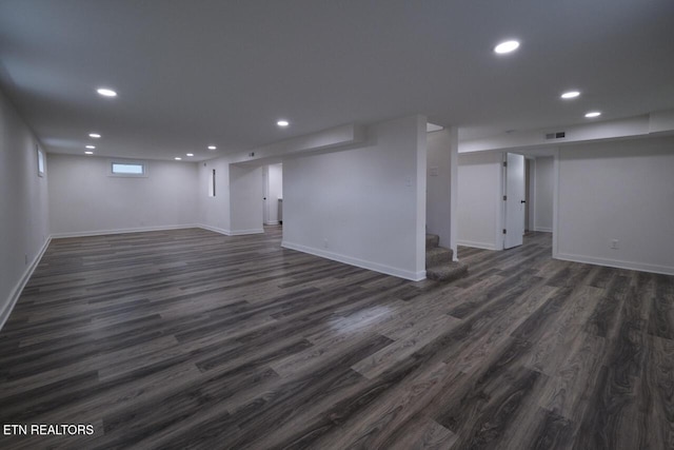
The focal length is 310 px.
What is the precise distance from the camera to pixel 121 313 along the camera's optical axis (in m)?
3.33

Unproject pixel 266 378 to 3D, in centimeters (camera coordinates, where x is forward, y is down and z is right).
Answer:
(216, 106, -48)

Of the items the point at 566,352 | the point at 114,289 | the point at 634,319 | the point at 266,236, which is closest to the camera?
the point at 566,352

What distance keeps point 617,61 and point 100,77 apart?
4.56 metres

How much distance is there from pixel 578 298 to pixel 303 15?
4.15 metres

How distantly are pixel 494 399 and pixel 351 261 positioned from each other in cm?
367

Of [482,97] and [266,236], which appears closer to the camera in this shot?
[482,97]

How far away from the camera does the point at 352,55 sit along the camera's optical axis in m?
2.48

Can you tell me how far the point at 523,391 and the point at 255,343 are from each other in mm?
2014

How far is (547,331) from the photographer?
2.85 meters

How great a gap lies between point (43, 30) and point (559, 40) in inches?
140

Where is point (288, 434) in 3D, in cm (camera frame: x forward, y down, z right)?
(166, 111, -26)

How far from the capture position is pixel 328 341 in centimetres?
268

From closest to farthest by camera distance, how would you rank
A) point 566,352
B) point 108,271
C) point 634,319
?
point 566,352
point 634,319
point 108,271

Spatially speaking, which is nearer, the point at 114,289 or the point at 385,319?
the point at 385,319

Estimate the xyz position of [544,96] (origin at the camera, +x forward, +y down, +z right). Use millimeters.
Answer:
(3516, -1444, 2338)

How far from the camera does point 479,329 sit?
9.50 feet

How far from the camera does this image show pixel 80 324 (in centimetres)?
305

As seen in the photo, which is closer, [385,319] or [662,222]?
[385,319]

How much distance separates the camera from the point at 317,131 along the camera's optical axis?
5.41 m

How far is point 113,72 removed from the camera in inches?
111

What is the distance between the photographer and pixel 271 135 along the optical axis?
5.86m

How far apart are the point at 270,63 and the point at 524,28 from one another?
190 cm
